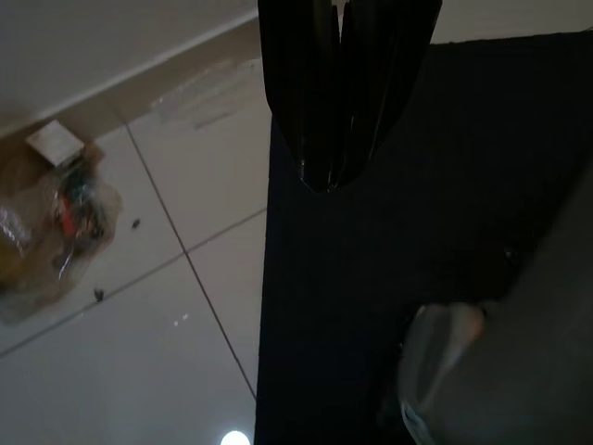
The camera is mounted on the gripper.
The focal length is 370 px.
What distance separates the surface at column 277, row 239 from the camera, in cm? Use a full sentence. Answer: The surface at column 277, row 239 sits 66.2 cm from the camera.
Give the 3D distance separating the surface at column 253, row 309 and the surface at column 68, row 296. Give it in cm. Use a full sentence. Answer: The real-world distance between the surface at column 253, row 309 and the surface at column 68, row 296 is approximately 34.1 cm.
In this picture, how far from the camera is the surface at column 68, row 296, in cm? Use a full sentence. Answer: The camera is separated from the surface at column 68, row 296 by 64.7 cm.
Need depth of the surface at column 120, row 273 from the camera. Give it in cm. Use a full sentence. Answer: The surface at column 120, row 273 has a depth from the camera of 65.5 cm.
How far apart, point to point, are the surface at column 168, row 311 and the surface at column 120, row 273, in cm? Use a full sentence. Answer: Going straight from the surface at column 168, row 311 to the surface at column 120, row 273 covers 12.0 cm.
